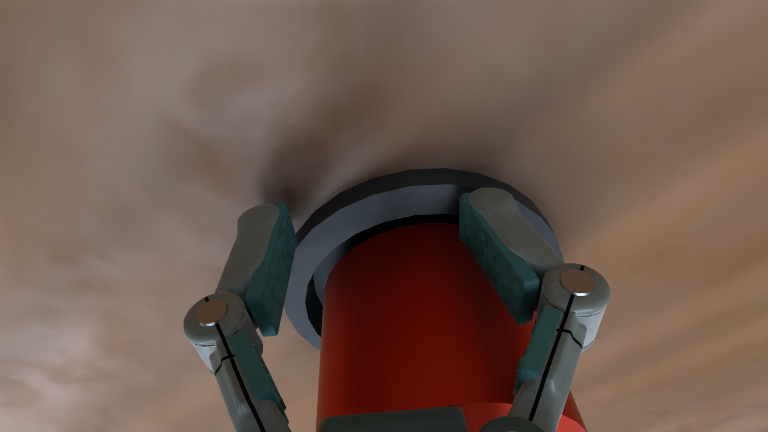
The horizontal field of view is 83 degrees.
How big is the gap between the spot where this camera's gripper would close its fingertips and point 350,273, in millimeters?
18

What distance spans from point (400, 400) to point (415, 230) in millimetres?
50

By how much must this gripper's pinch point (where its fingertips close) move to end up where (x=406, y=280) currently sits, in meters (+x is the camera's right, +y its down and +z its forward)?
(0.005, 0.013, -0.008)

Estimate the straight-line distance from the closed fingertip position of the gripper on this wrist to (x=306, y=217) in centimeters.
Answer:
2.8

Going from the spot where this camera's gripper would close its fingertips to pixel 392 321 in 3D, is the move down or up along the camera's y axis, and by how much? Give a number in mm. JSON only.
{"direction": "down", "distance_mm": 22}

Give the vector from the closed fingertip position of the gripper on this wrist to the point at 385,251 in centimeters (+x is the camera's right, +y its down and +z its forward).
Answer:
(0.0, 0.7, 0.3)

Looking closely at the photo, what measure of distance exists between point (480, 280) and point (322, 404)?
50mm

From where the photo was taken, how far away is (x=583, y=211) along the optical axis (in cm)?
14.0

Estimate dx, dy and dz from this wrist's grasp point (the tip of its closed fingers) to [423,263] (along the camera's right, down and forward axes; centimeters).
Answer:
(1.0, 0.9, -0.4)

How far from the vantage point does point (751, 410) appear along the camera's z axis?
243 mm

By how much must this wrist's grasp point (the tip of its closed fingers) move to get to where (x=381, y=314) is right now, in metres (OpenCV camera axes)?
(-0.001, 0.021, -0.013)

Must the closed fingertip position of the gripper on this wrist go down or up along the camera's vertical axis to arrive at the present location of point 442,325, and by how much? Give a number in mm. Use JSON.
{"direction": "down", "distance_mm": 22}

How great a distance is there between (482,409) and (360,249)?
0.06m

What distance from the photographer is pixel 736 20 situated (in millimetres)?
104

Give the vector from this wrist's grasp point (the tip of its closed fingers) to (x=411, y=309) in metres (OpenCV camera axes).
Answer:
(0.006, 0.019, -0.015)

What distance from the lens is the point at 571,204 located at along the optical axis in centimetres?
13.8

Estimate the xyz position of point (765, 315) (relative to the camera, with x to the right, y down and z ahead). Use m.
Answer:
(0.162, 0.042, 0.184)

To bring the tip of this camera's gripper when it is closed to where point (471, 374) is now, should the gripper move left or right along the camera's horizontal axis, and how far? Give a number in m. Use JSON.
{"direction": "right", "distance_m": 0.018}

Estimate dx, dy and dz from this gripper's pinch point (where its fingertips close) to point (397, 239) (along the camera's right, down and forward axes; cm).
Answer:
(0.4, 0.4, 0.5)

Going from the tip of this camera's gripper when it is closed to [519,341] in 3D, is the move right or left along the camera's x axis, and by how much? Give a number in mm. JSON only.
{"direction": "right", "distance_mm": 31}
